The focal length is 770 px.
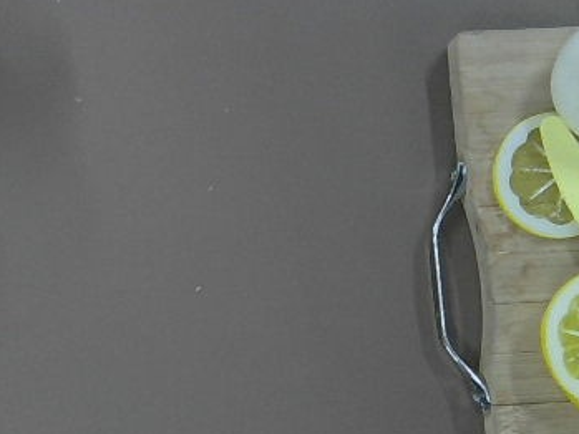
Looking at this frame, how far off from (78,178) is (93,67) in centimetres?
5.6

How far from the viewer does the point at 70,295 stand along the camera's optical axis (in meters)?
0.356

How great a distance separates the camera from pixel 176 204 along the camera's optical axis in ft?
1.207

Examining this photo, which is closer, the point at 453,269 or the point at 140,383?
the point at 140,383

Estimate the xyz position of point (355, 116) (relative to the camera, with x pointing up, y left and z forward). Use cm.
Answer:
(4.9, -3.2, 38.4)

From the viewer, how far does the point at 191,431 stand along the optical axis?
35.3cm

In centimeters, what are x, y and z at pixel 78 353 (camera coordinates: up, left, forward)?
(-6.4, 9.8, 35.3)

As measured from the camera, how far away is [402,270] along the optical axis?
1.231 feet

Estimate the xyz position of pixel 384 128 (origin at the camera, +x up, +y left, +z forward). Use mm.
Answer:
(44, -46, 384)

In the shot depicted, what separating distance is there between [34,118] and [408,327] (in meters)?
0.206

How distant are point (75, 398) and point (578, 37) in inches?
11.07

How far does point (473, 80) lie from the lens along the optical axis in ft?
1.238

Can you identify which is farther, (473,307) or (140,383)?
(473,307)

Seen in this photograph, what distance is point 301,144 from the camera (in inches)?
14.91

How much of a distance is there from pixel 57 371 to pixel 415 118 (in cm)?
21.1

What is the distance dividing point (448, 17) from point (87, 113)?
0.613 ft

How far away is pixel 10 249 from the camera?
1.168 feet

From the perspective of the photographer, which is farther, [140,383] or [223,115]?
[223,115]

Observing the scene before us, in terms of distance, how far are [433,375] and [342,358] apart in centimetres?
4.3

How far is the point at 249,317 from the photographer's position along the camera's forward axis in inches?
14.32

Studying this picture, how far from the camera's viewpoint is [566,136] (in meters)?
0.370
